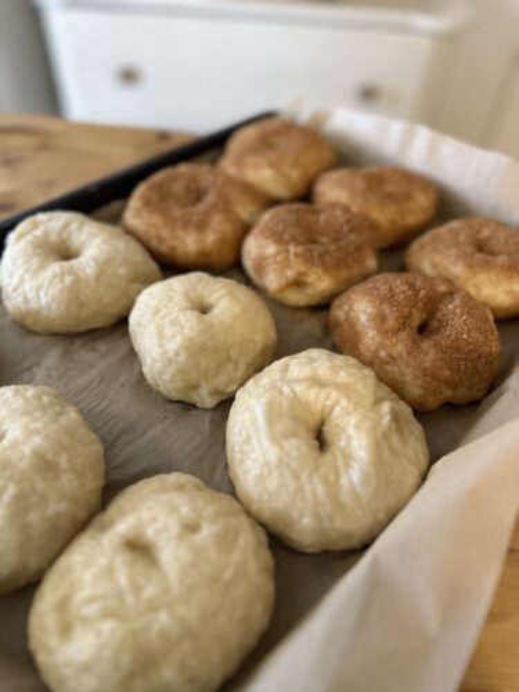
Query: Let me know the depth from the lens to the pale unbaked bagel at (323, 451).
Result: approx. 0.382 meters
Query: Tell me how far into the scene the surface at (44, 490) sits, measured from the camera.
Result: approx. 0.361 meters
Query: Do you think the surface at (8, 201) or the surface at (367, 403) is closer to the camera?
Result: the surface at (367, 403)
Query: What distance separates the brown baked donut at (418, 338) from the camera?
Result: approx. 0.437 meters
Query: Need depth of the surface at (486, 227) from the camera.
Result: approx. 0.504 meters
